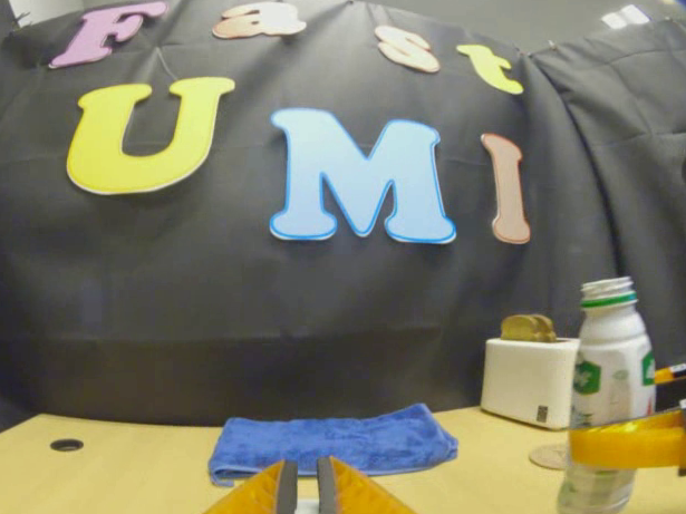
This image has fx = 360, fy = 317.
Quick one: depth of the spot at (x=531, y=78)?
[a] 39.3 in
[b] 82.5 in
[c] 8.9 in
[d] 18.7 in
a
What's the camera depth reading for the spot at (x=345, y=251)?
[a] 47.2 in
[b] 25.9 in
b
Would you say the spot at (x=164, y=511) is behind the spot at (x=557, y=405), depth-wise, from the camera's view?
[a] No
[b] Yes
a
I'd like the distance from the camera to the spot at (x=490, y=314).
[a] 28.5 in
[b] 78.1 in
[c] 55.8 in
[d] 39.8 in
a
Who is nearer to the camera, the spot at (x=225, y=419) or the spot at (x=426, y=248)?
[a] the spot at (x=225, y=419)
[b] the spot at (x=426, y=248)
a
Distance, the spot at (x=557, y=405) to the spot at (x=345, y=251)?
[a] 11.8 in
[b] 19.7 in
b
